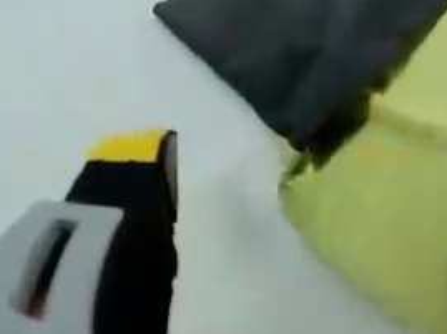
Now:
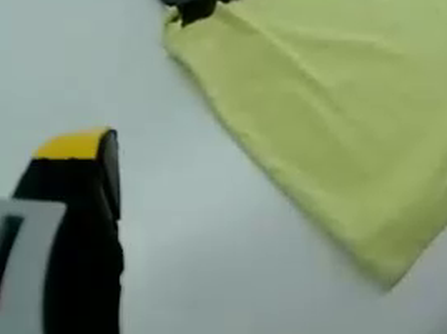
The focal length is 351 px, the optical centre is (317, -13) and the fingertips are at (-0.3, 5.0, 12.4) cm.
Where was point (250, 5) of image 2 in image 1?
[422, 78]
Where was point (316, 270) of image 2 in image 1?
out of view
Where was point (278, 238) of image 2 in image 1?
out of view
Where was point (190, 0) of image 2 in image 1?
[321, 118]
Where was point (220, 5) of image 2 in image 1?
[376, 101]
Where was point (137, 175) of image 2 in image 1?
out of view
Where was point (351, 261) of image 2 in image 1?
out of view
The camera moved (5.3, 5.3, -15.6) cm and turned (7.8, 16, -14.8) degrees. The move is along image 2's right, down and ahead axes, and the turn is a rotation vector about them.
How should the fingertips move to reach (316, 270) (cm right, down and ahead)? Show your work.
Same point in image 1: out of view, so can't triangulate
Estimated depth ≈ 13.8 cm
Right of the camera ≈ -0.1 cm
Down from the camera ≈ 14.6 cm
From the fingertips = (right, down, depth) - fingertips = (-0.1, 14.6, 13.8) - (-0.3, 5.0, 12.4) = (0.2, 9.6, 1.4) cm
Between the fingers? no
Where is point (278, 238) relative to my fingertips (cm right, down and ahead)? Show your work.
Same point in image 1: out of view, so can't triangulate
Estimated depth ≈ 15.1 cm
Right of the camera ≈ -2.1 cm
Down from the camera ≈ 13.4 cm
From the fingertips = (right, down, depth) - fingertips = (-2.1, 13.4, 15.1) - (-0.3, 5.0, 12.4) = (-1.8, 8.4, 2.7) cm
Between the fingers? no
